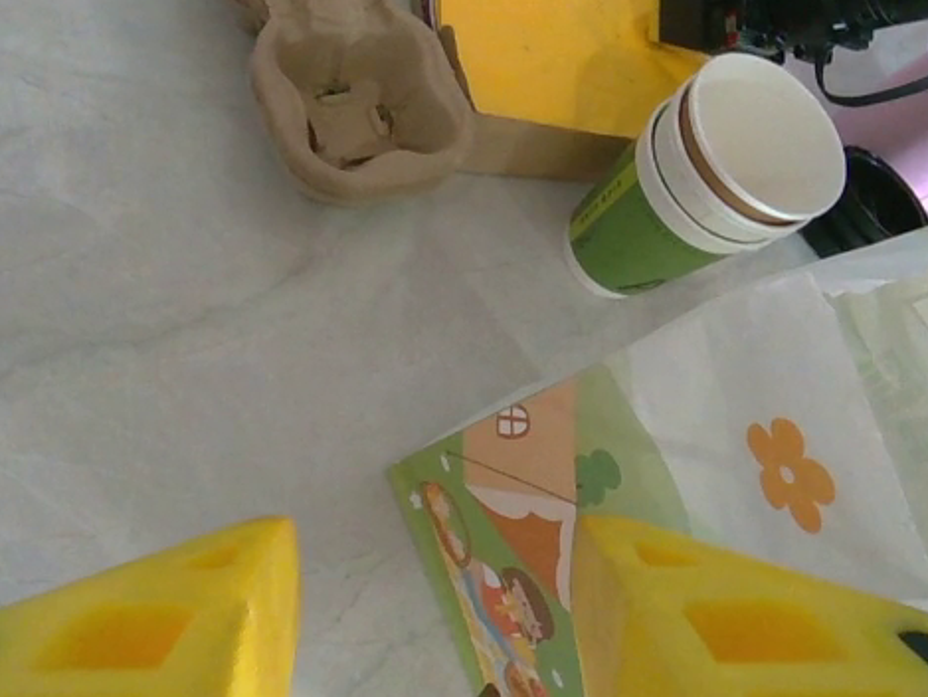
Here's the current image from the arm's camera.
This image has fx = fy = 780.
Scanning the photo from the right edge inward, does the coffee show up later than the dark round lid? yes
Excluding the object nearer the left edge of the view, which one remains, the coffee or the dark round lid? the dark round lid
